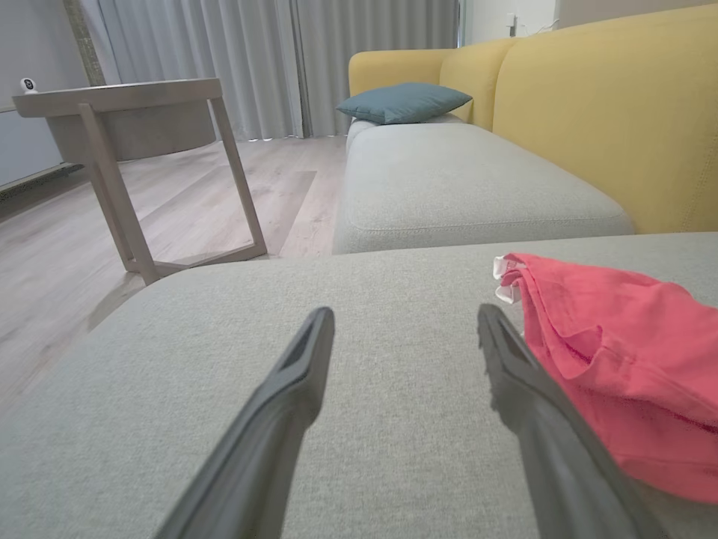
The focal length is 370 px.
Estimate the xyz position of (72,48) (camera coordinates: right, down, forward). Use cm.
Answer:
(-201.4, -156.3, 277.2)

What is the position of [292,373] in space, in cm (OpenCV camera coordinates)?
(-1.4, 2.2, 8.0)

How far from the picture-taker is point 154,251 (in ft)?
4.836

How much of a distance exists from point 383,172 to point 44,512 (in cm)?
76.2

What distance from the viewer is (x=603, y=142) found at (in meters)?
0.754

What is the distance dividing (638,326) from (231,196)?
208.1 centimetres

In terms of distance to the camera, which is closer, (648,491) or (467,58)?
(648,491)

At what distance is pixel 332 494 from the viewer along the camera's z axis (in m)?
0.196

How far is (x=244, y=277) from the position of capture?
44.4 cm

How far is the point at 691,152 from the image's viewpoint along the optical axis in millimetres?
534

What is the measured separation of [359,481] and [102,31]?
429.2 cm

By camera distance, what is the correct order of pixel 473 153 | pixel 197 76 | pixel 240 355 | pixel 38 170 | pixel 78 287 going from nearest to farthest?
pixel 240 355 → pixel 473 153 → pixel 78 287 → pixel 38 170 → pixel 197 76

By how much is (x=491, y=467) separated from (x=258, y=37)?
3.868 meters

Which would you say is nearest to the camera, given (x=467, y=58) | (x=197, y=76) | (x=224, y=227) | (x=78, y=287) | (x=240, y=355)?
(x=240, y=355)

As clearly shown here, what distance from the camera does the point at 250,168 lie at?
8.617 ft

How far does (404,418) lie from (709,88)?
0.691 m

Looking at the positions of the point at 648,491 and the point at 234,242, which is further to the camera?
the point at 234,242

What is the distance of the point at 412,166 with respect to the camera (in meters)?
0.845

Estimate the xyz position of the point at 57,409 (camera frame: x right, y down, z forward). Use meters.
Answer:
(-0.227, 0.106, 0.290)

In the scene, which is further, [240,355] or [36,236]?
[36,236]

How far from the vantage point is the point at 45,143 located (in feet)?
7.292

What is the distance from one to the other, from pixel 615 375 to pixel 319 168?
246.6cm

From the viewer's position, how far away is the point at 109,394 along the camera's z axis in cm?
29.2
